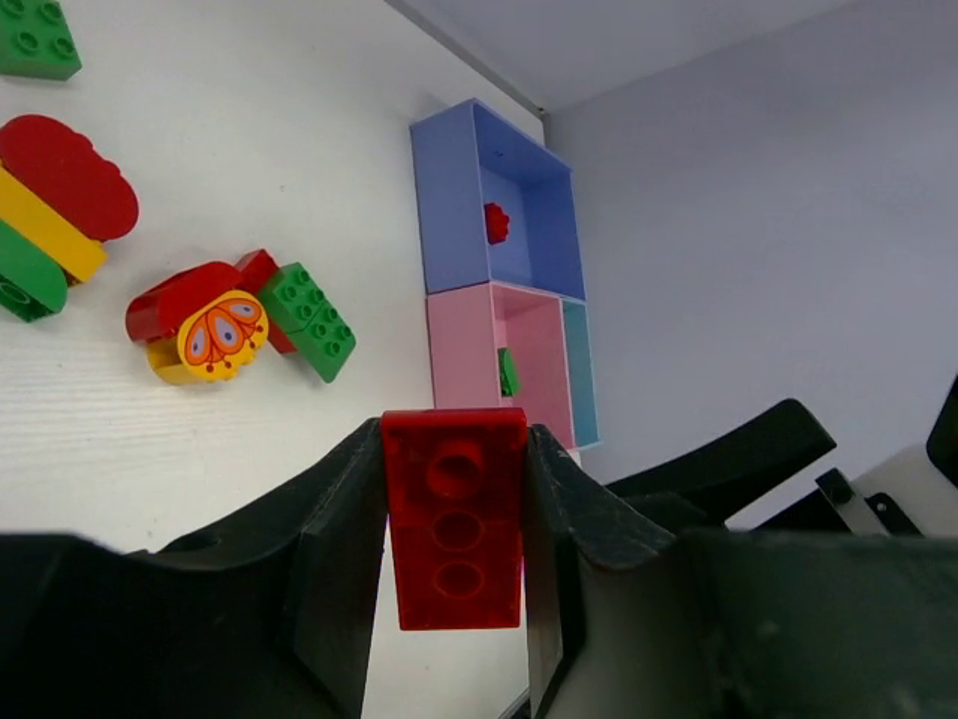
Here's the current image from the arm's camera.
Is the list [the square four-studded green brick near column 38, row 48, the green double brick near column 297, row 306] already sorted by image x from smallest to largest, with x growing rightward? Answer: yes
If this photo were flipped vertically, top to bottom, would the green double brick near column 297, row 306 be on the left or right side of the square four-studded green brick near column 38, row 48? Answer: right
